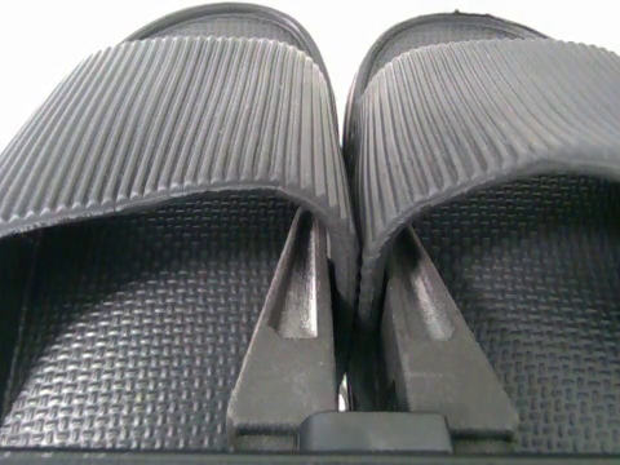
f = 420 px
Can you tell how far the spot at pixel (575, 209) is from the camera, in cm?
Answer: Looks like 12.7 cm.
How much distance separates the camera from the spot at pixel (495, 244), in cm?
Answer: It's about 11.9 cm away.
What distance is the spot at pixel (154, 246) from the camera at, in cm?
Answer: About 12.2 cm from the camera.
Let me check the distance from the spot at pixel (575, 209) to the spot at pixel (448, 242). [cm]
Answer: Just about 4.4 cm.
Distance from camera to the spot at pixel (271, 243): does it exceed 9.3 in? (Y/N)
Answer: N
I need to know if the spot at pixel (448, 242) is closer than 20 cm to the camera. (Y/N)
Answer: Y
